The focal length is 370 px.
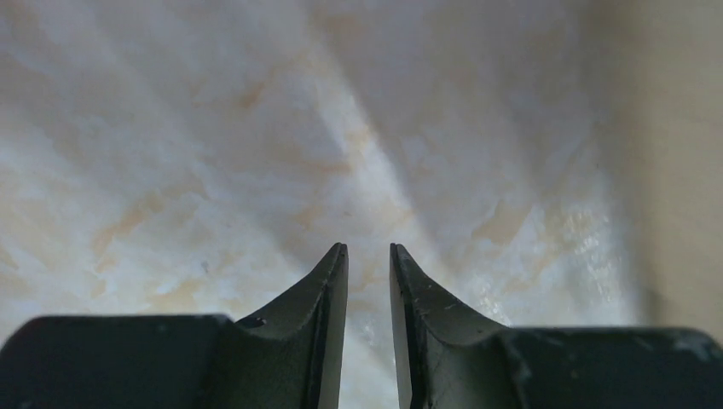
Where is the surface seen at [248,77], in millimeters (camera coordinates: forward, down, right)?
(180, -62, -58)

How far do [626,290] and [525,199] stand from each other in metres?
0.13

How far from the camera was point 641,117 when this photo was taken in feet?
0.73

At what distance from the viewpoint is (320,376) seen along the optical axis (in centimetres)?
6.9

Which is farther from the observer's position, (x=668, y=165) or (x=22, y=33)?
(x=668, y=165)

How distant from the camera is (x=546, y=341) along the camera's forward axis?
32mm

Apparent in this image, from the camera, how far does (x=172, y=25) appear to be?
6.55 inches

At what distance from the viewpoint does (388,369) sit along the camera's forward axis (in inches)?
10.66

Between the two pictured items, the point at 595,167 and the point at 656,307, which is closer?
the point at 595,167

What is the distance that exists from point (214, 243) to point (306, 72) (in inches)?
4.31

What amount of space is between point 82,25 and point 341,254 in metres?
0.15

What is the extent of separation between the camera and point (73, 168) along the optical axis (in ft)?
0.60

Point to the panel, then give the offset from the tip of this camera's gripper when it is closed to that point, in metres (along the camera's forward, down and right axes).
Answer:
(682, 128), offset (0.078, -0.067, 0.197)

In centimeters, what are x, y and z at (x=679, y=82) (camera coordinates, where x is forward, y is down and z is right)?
(21.5, -7.2, 18.5)

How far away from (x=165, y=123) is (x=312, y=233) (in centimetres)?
9.7

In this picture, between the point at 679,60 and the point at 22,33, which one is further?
the point at 679,60

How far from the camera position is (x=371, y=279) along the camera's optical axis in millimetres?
238

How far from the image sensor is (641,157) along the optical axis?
0.23 meters
